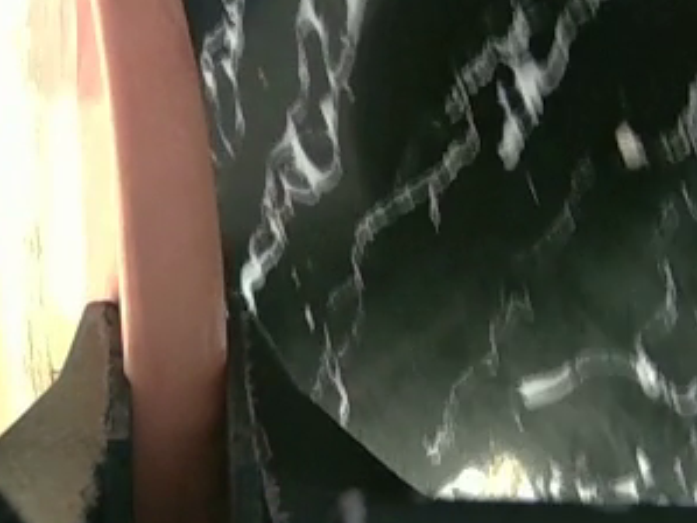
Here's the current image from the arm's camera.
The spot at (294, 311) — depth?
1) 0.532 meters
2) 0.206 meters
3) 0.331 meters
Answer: 3
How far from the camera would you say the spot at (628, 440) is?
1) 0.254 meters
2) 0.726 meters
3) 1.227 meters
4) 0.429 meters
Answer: 1
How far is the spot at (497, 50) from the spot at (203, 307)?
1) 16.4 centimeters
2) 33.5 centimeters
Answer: 1
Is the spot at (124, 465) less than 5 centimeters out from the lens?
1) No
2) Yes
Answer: 1
